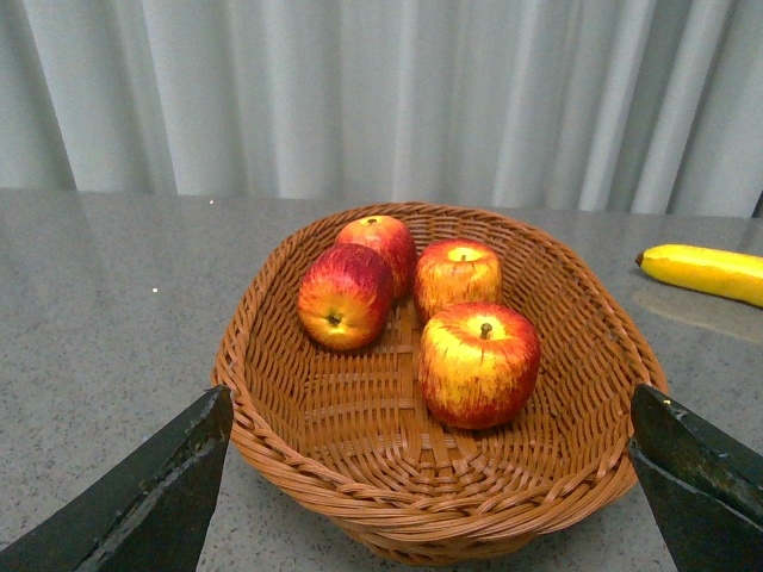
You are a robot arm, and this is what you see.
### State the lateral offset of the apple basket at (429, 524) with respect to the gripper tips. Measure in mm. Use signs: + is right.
8

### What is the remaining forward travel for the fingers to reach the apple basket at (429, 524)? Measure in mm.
26

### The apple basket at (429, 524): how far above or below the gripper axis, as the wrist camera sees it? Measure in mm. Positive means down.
85

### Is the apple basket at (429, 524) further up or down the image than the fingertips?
down

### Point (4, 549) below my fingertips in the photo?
yes

